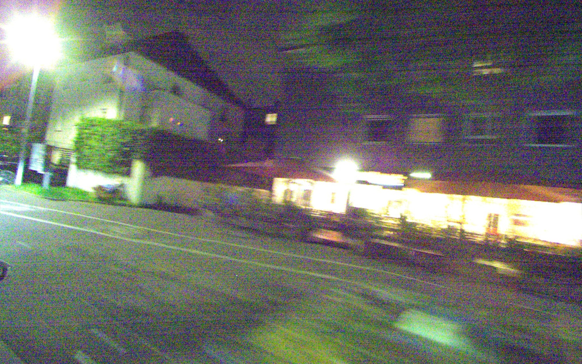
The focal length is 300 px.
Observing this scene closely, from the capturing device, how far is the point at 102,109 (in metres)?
17.9

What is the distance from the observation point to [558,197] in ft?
33.2

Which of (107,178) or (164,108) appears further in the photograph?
(164,108)

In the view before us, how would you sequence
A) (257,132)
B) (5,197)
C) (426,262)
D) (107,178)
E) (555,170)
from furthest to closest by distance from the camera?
(257,132) > (107,178) > (555,170) > (5,197) > (426,262)

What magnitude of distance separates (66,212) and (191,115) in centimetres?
1151

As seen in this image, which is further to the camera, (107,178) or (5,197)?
(107,178)

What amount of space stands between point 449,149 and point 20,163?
726 inches

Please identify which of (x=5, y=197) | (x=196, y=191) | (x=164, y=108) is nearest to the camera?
(x=5, y=197)

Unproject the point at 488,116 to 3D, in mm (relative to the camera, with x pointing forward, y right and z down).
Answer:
(2867, 1876, -682)

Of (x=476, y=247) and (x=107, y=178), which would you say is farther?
(x=107, y=178)

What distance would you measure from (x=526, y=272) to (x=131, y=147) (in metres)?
14.8

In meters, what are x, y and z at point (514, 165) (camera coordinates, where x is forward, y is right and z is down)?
(11.65, 8.64, -0.91)

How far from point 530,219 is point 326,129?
1224 cm

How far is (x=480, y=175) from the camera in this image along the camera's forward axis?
2.91 m

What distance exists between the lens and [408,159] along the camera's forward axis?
13.6 meters

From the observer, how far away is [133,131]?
13423mm

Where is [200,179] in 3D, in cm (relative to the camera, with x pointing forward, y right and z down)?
(1583, -487, -54)

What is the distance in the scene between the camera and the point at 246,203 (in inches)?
474

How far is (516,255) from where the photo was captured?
304 inches

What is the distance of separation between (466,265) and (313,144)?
9.92 meters

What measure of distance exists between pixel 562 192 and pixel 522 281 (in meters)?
3.81

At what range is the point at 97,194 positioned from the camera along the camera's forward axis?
500 inches

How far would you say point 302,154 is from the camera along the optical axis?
1643cm
